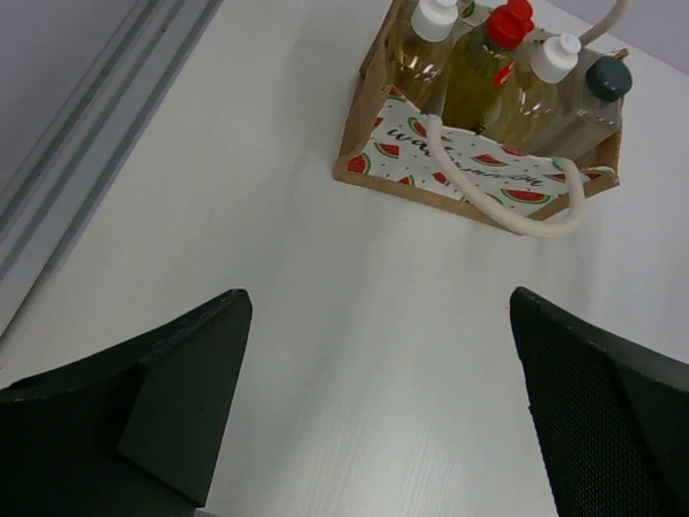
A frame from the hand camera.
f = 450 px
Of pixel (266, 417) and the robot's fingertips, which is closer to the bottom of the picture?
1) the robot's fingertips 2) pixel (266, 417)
2) pixel (266, 417)
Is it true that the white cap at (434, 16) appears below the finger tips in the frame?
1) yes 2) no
2) no
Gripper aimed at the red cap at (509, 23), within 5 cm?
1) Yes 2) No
2) No
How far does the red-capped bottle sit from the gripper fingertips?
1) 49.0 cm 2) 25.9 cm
2) 25.9 cm
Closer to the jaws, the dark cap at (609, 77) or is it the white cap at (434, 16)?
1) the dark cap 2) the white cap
2) the white cap
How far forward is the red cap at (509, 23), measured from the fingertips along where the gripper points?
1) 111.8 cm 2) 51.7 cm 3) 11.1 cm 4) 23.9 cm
4) 23.9 cm
